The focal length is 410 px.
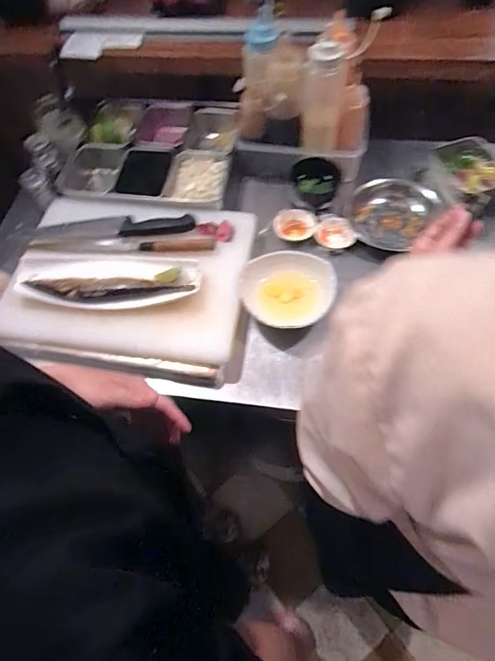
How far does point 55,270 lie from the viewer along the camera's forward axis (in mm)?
682

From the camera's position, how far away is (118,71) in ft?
2.702

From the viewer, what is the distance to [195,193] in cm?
76.0

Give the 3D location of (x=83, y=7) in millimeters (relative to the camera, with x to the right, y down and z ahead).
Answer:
(-333, -657, 837)

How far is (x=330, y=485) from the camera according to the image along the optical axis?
0.303 meters

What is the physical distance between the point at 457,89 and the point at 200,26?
501mm

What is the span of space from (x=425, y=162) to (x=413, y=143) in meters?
0.062

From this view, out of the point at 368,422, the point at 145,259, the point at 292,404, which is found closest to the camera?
the point at 368,422

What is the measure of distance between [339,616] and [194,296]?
3.282ft

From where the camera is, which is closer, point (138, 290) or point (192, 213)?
point (138, 290)

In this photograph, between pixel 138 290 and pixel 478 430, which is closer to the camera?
pixel 478 430

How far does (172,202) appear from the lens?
749mm

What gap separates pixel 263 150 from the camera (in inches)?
30.88

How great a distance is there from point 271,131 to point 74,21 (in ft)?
1.581

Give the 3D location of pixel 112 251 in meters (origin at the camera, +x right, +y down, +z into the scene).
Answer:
(-0.232, -0.136, 0.706)

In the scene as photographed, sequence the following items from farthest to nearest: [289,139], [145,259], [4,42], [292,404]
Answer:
[4,42]
[289,139]
[145,259]
[292,404]

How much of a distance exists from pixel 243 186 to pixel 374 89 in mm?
322

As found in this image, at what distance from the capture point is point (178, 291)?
0.649 meters

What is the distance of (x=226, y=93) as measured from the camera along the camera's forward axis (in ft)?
2.732

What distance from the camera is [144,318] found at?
0.651 meters

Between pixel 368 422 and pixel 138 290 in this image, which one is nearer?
pixel 368 422

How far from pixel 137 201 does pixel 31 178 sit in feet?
0.643

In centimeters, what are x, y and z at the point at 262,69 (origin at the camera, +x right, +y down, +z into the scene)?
(2.5, -45.0, 71.0)
